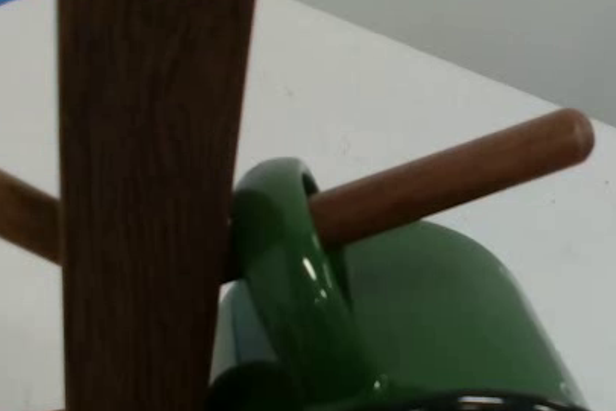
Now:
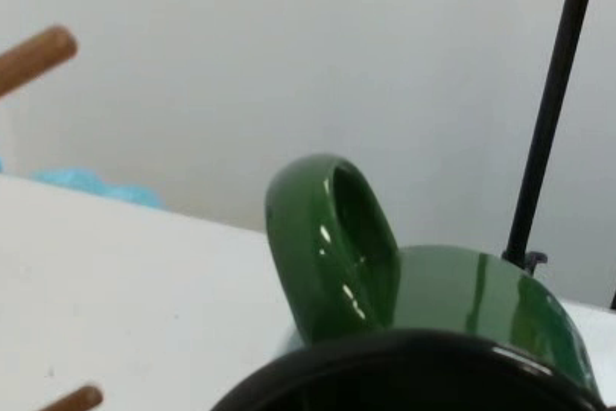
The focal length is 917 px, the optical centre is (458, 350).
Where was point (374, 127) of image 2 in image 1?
out of view
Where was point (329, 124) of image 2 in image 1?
[613, 32]
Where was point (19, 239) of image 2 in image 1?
[277, 60]
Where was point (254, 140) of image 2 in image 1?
[519, 43]
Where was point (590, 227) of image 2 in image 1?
out of view
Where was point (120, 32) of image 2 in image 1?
out of view
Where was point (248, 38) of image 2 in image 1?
out of view
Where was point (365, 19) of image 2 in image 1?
out of view
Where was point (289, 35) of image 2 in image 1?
out of view
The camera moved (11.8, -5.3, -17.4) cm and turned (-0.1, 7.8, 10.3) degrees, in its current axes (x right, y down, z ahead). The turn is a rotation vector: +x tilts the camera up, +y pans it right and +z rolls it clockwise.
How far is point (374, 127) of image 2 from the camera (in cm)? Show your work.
Same point in image 1: out of view, so can't triangulate
Depth ≈ 104.8 cm
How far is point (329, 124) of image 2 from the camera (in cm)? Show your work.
Same point in image 1: (613, 32)
Lens distortion: small
Corrected for the turn = (613, 32) rotated by (0.1, -7.8, -10.3) degrees = (429, 22)
Shift in y = 22 − 124 = -102 px
Pixels from centre = 22 − 350 = -328 px
Depth = (focal length × move down − pixels from centre × move ahead) / shift = (917 × (-5.3) − (-328) × (-17.4)) / (-102) = (-4860.1 − 5707.2) / (-102) = -10567.3 / (-102) = 103.6 cm
